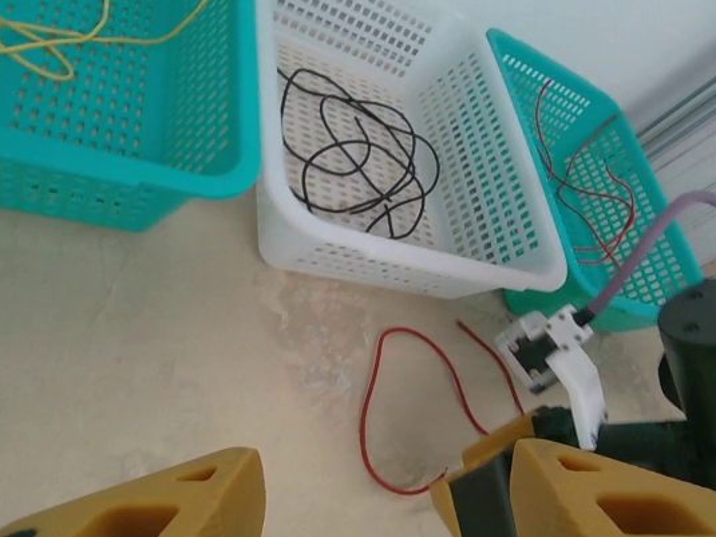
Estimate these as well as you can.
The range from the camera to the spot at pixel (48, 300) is 30.4 cm.
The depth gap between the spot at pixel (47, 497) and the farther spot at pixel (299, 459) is 7.6 cm.
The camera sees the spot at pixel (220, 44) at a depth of 35.9 cm.
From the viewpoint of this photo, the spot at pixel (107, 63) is 40.0 cm away.
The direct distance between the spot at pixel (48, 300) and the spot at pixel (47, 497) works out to 10.7 cm.
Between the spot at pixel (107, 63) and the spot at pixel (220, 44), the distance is 10.4 cm.
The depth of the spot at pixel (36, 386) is 28.0 cm.
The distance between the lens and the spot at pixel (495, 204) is 48.2 cm.
